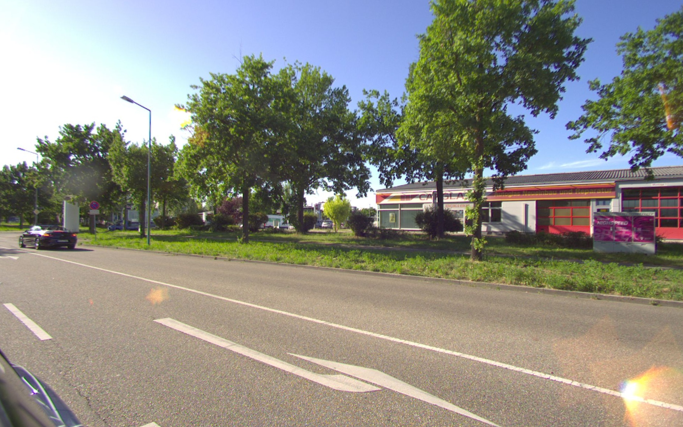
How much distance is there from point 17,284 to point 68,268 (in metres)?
4.04

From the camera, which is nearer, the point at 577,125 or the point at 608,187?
the point at 577,125

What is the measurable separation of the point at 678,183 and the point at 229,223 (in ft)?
120

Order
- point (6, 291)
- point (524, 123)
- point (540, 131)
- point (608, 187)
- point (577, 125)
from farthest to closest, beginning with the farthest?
point (608, 187) > point (577, 125) > point (524, 123) > point (540, 131) > point (6, 291)

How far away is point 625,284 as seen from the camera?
8351 mm

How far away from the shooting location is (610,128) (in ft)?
53.1

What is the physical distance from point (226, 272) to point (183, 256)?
6.94 m

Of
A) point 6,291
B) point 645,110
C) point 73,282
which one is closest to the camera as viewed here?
point 6,291

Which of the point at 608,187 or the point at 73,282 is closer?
the point at 73,282

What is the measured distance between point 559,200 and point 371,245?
16.2 m

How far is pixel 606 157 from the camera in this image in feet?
51.1

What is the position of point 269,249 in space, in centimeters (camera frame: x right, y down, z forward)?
(-362, 174, 1837)

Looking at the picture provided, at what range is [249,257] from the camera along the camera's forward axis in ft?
51.6

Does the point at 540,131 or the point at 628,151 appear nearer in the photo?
the point at 540,131

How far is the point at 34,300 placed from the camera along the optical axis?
682cm

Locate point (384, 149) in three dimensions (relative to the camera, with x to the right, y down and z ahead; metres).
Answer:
(2.39, -3.50, 20.53)

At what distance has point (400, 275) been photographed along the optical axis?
438 inches

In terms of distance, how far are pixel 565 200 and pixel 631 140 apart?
14.3 meters

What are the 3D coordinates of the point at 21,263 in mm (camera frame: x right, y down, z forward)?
(-12243, 1863, 13823)

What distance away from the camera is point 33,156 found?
30.3 metres

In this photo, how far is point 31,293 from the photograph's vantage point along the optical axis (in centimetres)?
757

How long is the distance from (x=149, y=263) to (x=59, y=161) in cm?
2384

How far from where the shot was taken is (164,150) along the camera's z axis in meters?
27.2
